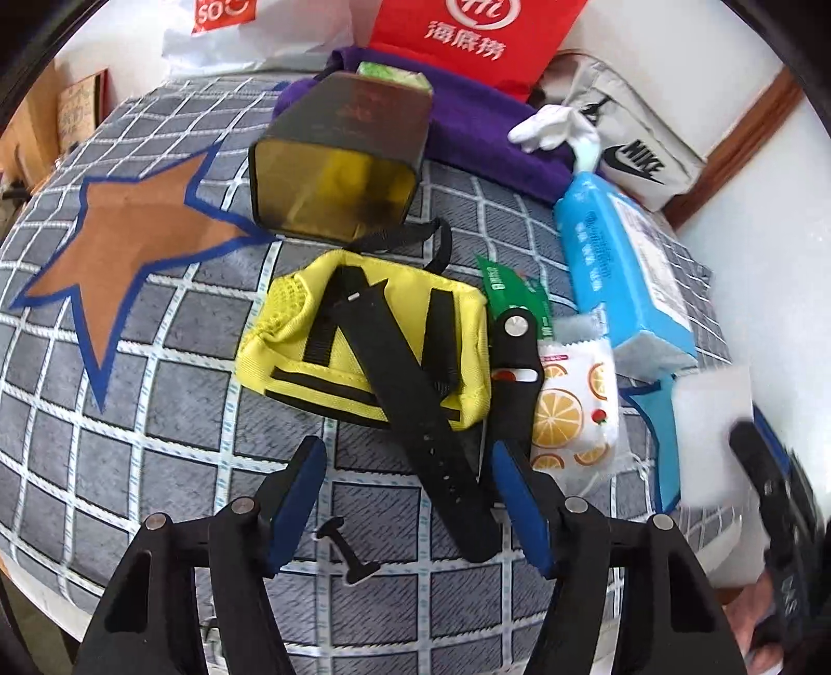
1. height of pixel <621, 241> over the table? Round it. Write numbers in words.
six centimetres
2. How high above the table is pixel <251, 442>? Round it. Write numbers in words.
zero centimetres
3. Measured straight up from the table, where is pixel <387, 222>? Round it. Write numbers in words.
two centimetres
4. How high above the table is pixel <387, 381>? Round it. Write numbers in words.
two centimetres
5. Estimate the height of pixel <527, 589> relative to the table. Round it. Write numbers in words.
zero centimetres
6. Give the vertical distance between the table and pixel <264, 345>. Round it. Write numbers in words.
two centimetres
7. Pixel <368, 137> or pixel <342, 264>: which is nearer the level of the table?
pixel <342, 264>
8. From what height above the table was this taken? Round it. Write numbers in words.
thirteen centimetres
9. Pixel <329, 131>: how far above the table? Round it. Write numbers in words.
six centimetres
